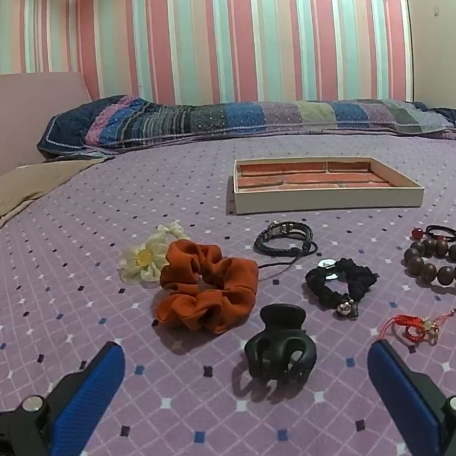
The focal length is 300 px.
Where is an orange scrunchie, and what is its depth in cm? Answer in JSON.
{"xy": [223, 307], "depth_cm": 22.4}
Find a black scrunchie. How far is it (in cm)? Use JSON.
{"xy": [359, 279], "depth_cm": 26.1}
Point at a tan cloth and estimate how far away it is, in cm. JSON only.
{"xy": [29, 179], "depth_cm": 76.2}
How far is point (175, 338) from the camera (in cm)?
22.8
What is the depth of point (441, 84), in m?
1.265
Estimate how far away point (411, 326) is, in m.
0.204
